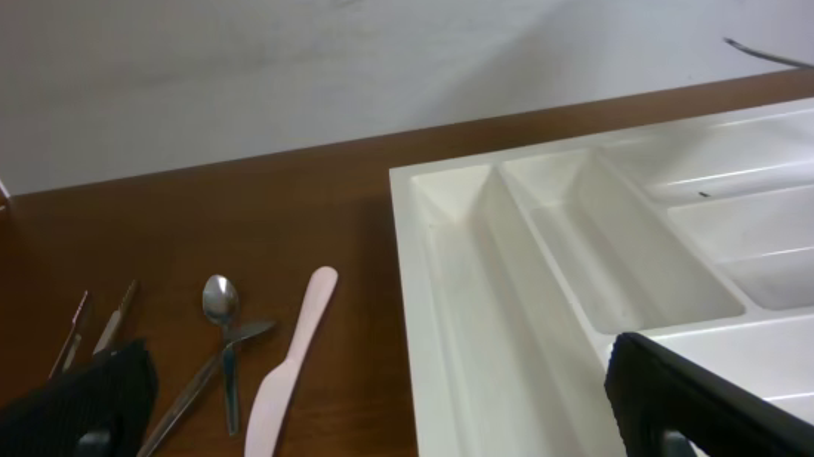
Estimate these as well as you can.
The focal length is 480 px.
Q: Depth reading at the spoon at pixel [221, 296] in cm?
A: 36.8 cm
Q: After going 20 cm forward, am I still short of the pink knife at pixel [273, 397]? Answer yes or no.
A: no
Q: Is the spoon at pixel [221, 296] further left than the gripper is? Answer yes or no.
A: yes
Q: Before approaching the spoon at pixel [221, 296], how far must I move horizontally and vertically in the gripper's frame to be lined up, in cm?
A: left: 12.6 cm; down: 16.2 cm
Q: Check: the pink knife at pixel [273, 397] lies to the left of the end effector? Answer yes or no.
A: yes
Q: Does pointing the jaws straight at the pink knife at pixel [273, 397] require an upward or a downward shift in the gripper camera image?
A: down
